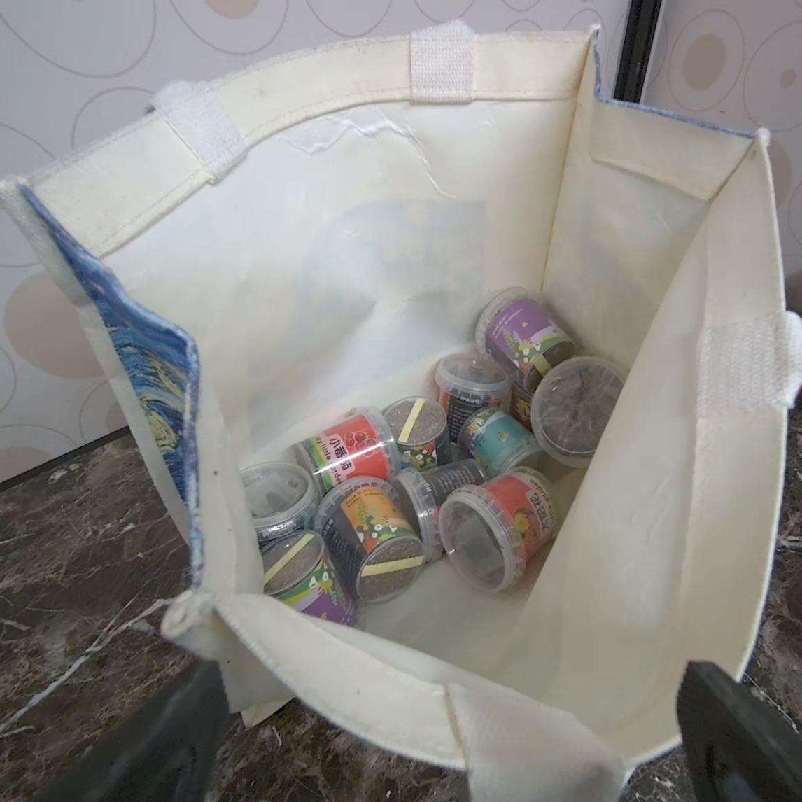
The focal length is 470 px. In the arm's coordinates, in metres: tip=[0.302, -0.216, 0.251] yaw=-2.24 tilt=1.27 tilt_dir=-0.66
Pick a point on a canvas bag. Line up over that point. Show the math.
Canvas bag: pixel (368, 239)
Going straight down, the gripper lands at: (455, 721)
Error right in the picture ≈ -0.062 m
Error up in the picture ≈ 0.301 m
Picture right, in the arm's axes = (cos(yaw), sin(yaw)) = (cos(-2.24), sin(-2.24)) = (-0.620, -0.784)
Picture up, in the arm's axes = (-sin(yaw), cos(yaw)) = (0.784, -0.620)
Move = error right * picture right + error up * picture up = -0.062 * (-0.620, -0.784) + 0.301 * (0.784, -0.620) = (0.274, -0.138) m
Goal = tip + move = (0.302, -0.216) + (0.274, -0.138) = (0.576, -0.354) m
Length of the move = sqrt(0.274^2 + (-0.138)^2) = 0.307 m
Already lined up (within 0.02 m)? 0.307 >= 0.02, so no
